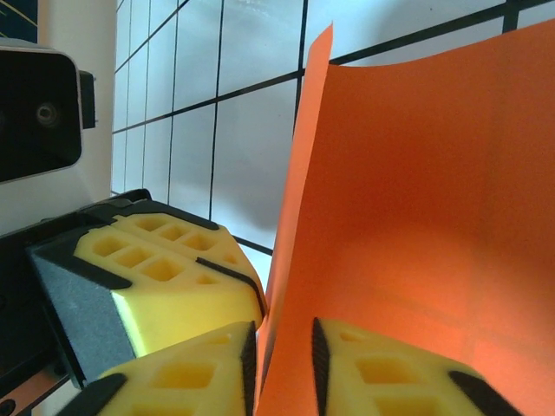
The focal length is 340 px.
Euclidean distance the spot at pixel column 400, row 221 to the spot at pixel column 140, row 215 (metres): 0.101
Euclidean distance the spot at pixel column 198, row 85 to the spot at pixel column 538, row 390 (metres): 0.288
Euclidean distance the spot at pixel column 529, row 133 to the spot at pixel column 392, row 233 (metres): 0.056
